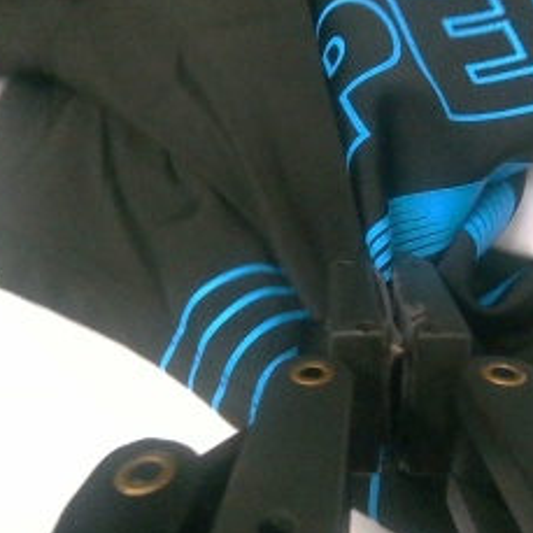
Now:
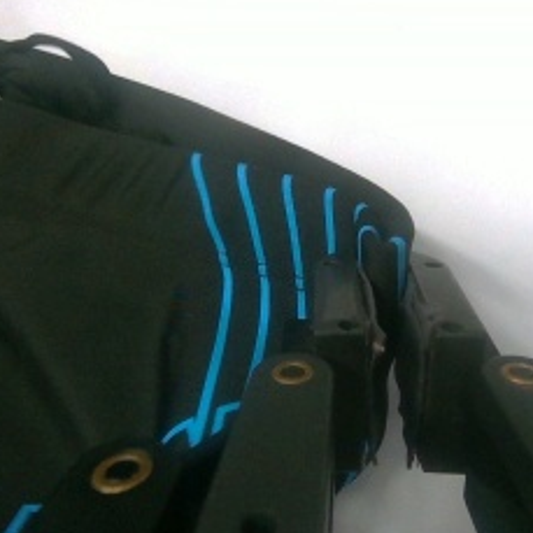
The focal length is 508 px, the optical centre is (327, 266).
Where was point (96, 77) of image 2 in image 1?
out of view
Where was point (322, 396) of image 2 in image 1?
on the gripper
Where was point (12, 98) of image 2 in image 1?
out of view
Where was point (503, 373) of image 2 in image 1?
on the gripper
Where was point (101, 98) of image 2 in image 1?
out of view
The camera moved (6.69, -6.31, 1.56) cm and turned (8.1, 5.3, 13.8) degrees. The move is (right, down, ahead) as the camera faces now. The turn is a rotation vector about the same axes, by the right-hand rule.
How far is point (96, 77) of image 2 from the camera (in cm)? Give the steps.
In image 1: out of view, so can't triangulate
Depth by eye ~ 19.3 cm
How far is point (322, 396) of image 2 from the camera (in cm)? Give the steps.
In image 1: it moves with the camera, so can't triangulate
Depth by eye ~ 6.5 cm
